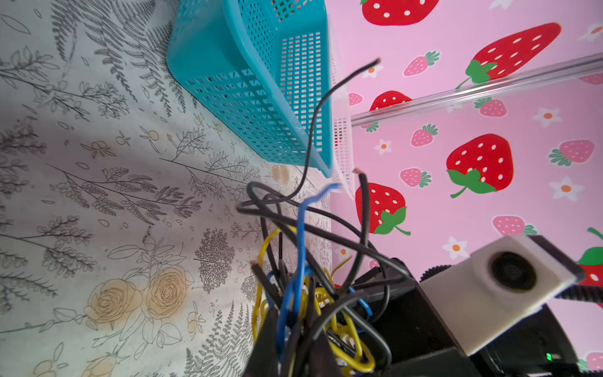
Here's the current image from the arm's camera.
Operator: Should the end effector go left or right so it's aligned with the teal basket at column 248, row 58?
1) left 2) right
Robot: 1
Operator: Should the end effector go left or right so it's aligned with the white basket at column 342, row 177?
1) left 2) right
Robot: 2
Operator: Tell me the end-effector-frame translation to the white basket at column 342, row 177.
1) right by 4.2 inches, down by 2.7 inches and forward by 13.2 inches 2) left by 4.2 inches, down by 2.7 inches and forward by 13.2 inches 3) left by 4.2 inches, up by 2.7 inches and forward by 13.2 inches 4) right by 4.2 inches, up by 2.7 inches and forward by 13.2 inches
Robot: 1
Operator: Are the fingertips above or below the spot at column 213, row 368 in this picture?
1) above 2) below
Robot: 1
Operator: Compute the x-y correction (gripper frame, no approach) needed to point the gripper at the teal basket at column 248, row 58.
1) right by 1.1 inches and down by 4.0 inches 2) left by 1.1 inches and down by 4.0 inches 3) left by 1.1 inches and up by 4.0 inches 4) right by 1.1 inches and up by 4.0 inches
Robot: 3
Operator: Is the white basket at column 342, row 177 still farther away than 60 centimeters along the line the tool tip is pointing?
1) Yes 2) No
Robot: 2
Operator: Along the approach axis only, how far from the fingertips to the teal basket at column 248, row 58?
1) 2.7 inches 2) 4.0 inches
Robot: 2
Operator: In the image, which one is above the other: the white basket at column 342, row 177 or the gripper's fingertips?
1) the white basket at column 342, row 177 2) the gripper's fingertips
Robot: 1
